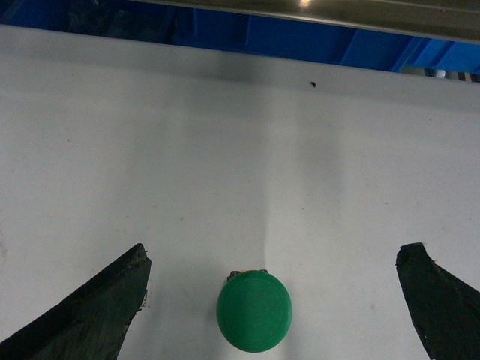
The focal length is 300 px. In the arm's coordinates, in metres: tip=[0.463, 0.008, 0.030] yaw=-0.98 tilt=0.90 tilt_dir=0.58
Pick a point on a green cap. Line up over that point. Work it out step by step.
Green cap: pixel (254, 310)
Going straight down, the gripper lands at: (262, 268)
Error right in the picture ~ -0.003 m
Error up in the picture ~ -0.019 m
Picture right, in the arm's axes = (cos(yaw), sin(yaw)) = (cos(-0.98), sin(-0.98)) = (0.557, -0.830)
Picture up, in the arm's axes = (-sin(yaw), cos(yaw)) = (0.830, 0.557)
Move = error right * picture right + error up * picture up = -0.003 * (0.557, -0.830) + (-0.019) * (0.830, 0.557) = (-0.017, -0.008) m
Goal = tip + move = (0.463, 0.008) + (-0.017, -0.008) = (0.446, 0.000) m
Length of the move = sqrt((-0.017)**2 + (-0.008)**2) = 0.019 m
Lined up before the move (within 0.02 m)? 0.019 < 0.02, so yes
